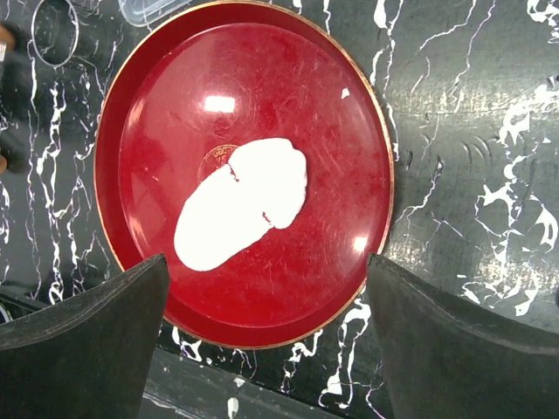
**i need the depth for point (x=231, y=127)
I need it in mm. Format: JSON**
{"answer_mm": 346}

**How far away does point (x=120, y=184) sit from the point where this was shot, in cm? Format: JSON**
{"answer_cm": 40.8}

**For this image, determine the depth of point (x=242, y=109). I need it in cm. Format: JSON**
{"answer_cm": 33.9}

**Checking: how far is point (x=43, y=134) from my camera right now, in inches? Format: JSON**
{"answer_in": 17.9}

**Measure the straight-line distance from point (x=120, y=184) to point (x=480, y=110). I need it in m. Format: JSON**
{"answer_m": 0.347}

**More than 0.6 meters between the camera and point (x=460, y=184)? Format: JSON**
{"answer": false}

